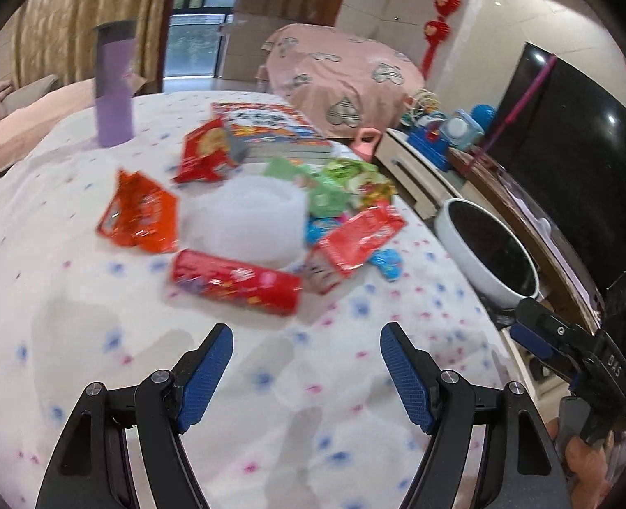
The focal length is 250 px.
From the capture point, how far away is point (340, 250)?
17.6 cm

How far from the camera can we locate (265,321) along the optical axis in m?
0.17

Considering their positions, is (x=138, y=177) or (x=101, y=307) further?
(x=138, y=177)

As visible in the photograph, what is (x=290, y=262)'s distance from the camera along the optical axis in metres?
0.22

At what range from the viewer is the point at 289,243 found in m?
0.20

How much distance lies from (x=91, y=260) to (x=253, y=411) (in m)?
0.18

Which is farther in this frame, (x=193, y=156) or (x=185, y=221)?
(x=193, y=156)

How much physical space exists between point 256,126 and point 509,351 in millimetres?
447

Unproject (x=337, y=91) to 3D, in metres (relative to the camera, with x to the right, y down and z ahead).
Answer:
(0.146, -0.917, 1.210)

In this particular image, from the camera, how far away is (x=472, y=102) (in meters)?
1.11

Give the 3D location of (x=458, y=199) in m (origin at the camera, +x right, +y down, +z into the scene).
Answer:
(0.239, -0.091, 0.362)

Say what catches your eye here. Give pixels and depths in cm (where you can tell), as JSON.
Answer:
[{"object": "white trash bin", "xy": [487, 253], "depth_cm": 39.2}, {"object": "white cloth", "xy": [90, 303], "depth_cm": 13.4}, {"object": "small blue wrapper", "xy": [386, 262], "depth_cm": 24.4}, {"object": "red tube-shaped packet", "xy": [234, 282], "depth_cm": 15.9}, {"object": "red bag", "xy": [203, 153], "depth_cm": 24.1}, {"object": "purple cylinder", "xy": [114, 88]}]

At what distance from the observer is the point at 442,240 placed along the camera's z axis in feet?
1.00

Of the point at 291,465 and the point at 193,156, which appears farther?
the point at 193,156

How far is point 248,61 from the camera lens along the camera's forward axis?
2569 mm

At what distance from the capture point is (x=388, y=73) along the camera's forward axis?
3.944 ft

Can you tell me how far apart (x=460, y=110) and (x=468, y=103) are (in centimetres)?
22.8

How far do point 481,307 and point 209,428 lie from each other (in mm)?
295
